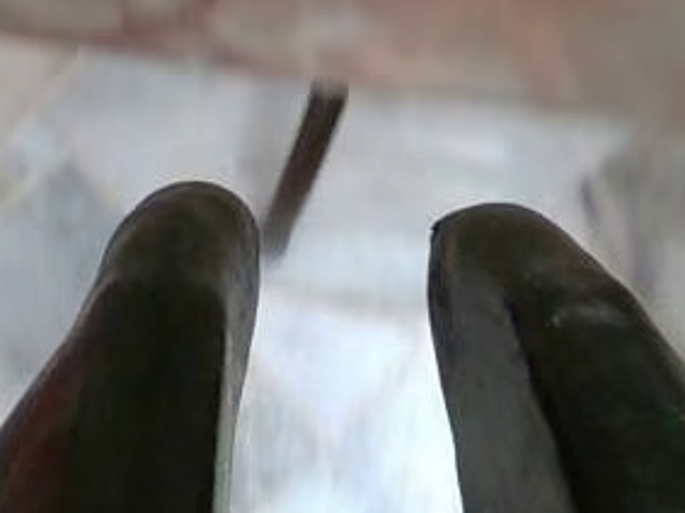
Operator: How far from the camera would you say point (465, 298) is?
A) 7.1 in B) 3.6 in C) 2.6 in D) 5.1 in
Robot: B)
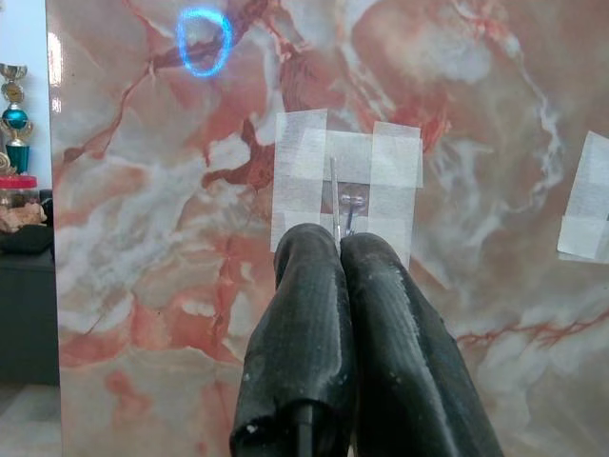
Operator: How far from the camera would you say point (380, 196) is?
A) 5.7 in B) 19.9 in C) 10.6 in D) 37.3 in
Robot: C)
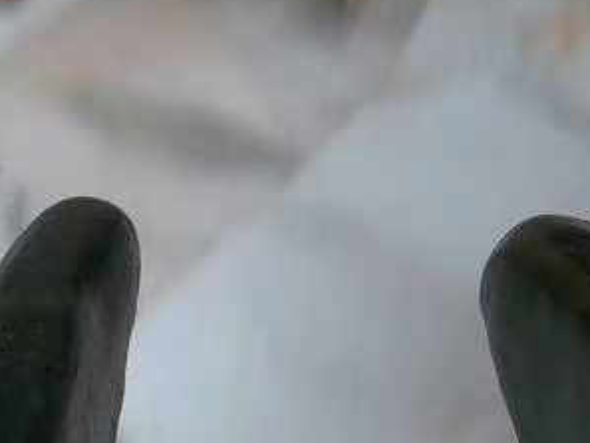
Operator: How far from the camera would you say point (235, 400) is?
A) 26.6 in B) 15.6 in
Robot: A)
